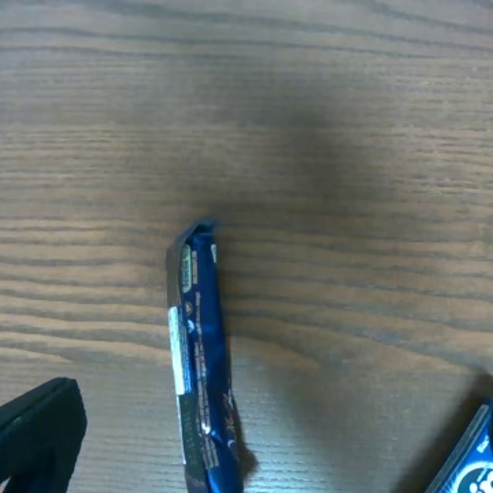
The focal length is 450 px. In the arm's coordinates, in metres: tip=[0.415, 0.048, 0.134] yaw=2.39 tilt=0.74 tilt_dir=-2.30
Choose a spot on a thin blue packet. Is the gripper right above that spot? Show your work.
Thin blue packet: at (199, 343)
Going straight down, the gripper lands at: (285, 388)
Gap right in the picture ≈ -0.040 m
Gap up in the picture ≈ 0.021 m
Picture right, in the arm's axes = (cos(yaw), sin(yaw)) = (cos(2.39), sin(2.39)) = (-0.731, 0.683)
Picture up, in the arm's axes = (-sin(yaw), cos(yaw)) = (-0.683, -0.731)
Move = gap right × picture right + gap up × picture up = -0.040 × (-0.731, 0.683) + 0.021 × (-0.683, -0.731) = (0.015, -0.043) m
New position = tip + move = (0.415, 0.048) + (0.015, -0.043) = (0.430, 0.005) m
Length of the move = √(0.015² + (-0.043)²) = 0.046 m
Lined up (within 0.02 m)? 0.046 ≥ 0.02, so no
